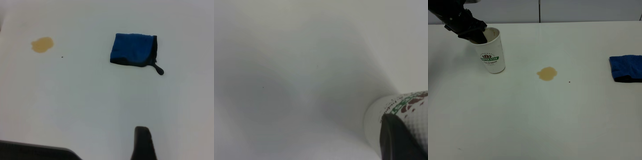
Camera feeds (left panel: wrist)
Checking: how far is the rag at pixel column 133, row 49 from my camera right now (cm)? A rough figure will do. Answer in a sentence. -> The scene depth at the rag at pixel column 133, row 49 is 60 cm.
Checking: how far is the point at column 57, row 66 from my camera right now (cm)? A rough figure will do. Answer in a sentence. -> The scene depth at the point at column 57, row 66 is 58 cm.
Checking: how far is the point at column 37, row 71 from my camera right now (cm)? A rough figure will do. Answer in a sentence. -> The scene depth at the point at column 37, row 71 is 57 cm.
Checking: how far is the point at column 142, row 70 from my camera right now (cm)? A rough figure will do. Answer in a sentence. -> The scene depth at the point at column 142, row 70 is 57 cm.
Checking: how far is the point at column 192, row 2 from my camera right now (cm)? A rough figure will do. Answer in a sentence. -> The scene depth at the point at column 192, row 2 is 72 cm.
